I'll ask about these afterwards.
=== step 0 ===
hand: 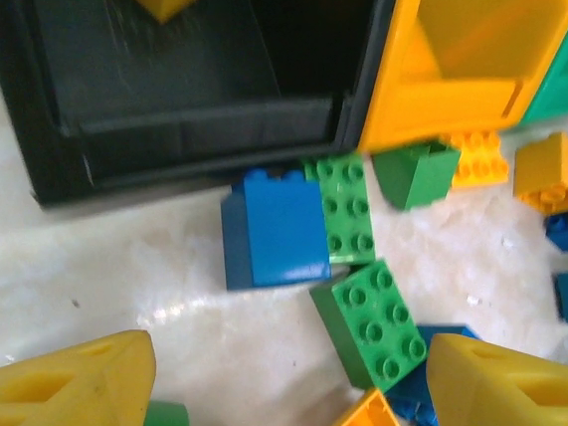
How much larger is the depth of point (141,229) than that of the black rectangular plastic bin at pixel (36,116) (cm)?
~5.4 centimeters
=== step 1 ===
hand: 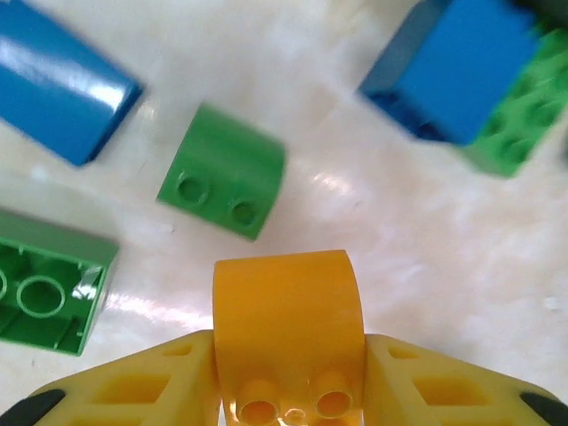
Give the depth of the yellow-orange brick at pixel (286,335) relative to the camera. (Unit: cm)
~8.5 centimeters
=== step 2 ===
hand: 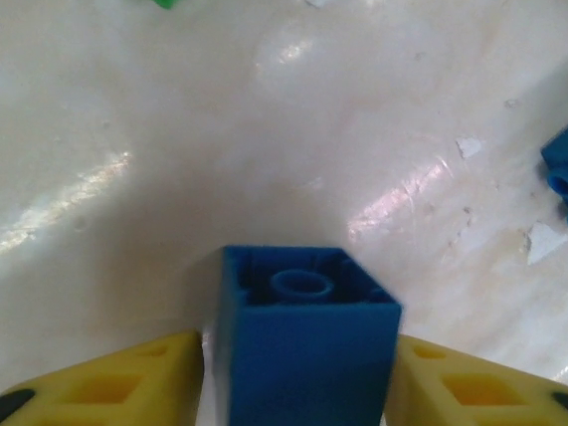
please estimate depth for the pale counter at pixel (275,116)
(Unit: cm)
~9.0 centimeters
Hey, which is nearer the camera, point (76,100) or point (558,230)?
point (76,100)
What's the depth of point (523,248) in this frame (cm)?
~11.7 centimeters
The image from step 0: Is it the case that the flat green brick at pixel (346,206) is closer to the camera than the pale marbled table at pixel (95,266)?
no
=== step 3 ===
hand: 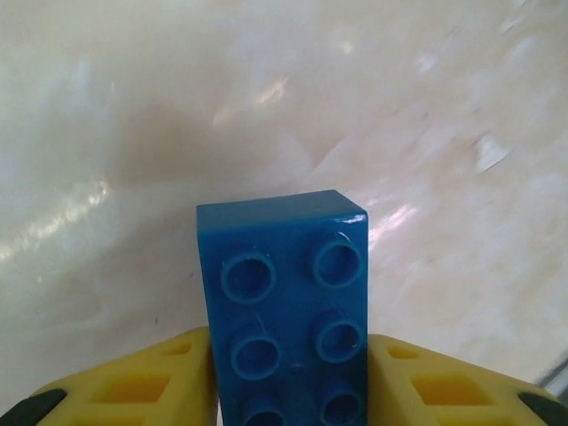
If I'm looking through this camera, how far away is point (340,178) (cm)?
~12.7 centimeters
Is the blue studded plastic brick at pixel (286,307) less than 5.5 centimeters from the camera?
no
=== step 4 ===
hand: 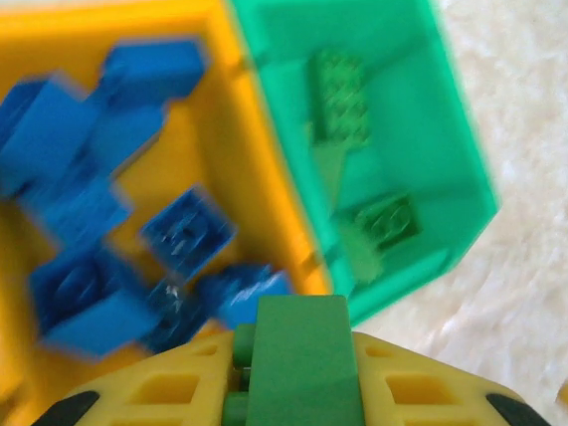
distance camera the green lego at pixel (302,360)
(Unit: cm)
~7.0 centimeters
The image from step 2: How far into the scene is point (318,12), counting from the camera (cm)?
~8.6 centimeters
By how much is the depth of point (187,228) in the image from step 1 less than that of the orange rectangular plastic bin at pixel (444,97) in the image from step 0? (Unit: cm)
3.9 centimeters
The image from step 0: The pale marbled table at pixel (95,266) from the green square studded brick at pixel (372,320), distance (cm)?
~10.9 centimeters
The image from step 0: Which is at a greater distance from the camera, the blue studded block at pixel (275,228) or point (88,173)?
the blue studded block at pixel (275,228)
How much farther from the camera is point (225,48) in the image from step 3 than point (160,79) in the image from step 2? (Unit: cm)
2.9 centimeters
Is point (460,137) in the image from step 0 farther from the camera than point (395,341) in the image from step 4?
no
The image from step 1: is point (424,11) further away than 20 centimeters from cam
no
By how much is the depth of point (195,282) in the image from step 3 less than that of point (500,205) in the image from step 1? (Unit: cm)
4.9 centimeters
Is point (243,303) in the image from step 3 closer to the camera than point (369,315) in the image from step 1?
yes
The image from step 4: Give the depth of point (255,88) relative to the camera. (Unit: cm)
~16.6 centimeters
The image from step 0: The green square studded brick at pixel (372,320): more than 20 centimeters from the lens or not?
no
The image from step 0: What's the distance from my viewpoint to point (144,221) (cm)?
~15.5 centimeters
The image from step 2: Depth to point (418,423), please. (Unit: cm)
~6.8 centimeters
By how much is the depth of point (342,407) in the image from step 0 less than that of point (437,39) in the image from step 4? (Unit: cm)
4.4 centimeters
